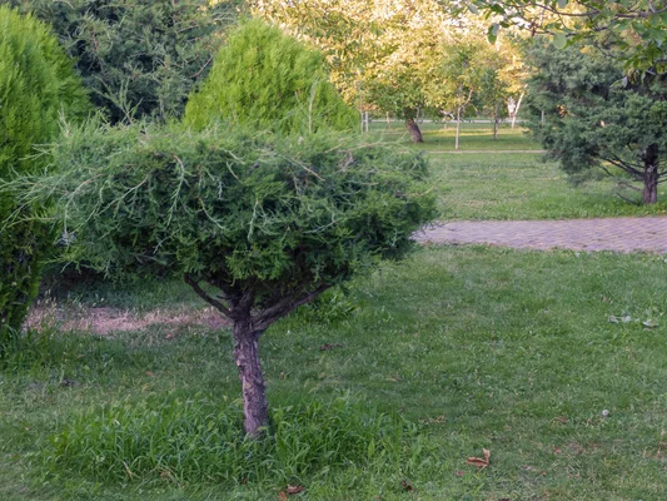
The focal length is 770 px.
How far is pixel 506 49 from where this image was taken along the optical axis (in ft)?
125

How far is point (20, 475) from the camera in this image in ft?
12.4

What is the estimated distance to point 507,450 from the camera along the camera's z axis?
4269mm

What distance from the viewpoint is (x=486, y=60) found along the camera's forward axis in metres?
38.2

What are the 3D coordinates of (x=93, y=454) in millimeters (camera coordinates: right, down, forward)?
(-1202, 1017, 3831)

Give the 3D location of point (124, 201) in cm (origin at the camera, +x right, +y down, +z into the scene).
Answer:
(-92, -22, 337)

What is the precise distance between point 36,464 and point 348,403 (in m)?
1.67

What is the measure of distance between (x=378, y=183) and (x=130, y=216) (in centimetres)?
112

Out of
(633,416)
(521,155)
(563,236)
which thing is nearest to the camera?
(633,416)

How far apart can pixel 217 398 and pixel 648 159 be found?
10.6m

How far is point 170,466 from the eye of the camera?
387cm

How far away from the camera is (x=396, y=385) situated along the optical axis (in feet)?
17.5

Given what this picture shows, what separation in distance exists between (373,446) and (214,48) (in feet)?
16.1

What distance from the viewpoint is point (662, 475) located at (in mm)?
3938

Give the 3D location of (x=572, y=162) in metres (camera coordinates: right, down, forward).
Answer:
(4.12, -1.52, 13.25)

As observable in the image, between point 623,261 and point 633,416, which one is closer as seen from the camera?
point 633,416

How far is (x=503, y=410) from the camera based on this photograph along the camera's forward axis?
4.86 metres

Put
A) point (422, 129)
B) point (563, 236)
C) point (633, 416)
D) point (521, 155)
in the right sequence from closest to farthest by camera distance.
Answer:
point (633, 416) < point (563, 236) < point (521, 155) < point (422, 129)

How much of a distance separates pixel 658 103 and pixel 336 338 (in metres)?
8.20

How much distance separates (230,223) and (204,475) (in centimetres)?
134

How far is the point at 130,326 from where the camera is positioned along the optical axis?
6.72m

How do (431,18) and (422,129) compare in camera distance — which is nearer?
(431,18)
